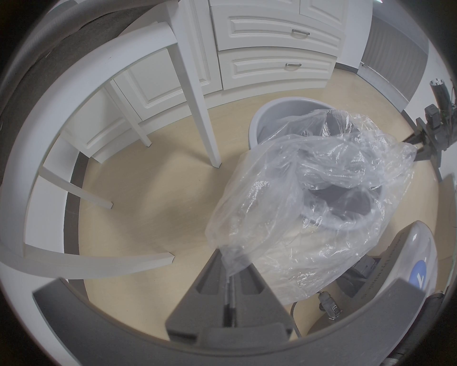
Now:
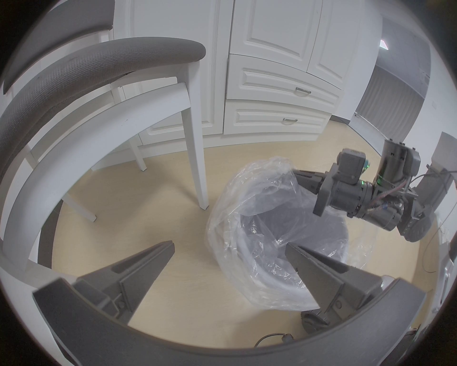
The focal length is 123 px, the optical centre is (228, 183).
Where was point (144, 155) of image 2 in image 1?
[147, 131]
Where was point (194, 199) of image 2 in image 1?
[205, 159]
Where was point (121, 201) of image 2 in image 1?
[133, 181]
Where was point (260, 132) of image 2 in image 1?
[264, 81]
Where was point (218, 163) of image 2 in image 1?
[224, 120]
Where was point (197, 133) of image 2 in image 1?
[191, 71]
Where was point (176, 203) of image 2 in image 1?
[188, 168]
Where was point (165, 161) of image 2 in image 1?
[169, 131]
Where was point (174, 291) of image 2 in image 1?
[200, 257]
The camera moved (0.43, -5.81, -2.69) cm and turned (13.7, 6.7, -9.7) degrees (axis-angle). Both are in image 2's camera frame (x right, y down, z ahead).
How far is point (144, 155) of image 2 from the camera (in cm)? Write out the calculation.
Match in image 1: (147, 131)
Lens distortion: too large to triangulate
Depth ~ 56.1 cm
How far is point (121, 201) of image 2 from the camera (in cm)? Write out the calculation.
Match in image 1: (133, 181)
Lens distortion: too large to triangulate
Depth ~ 41.5 cm
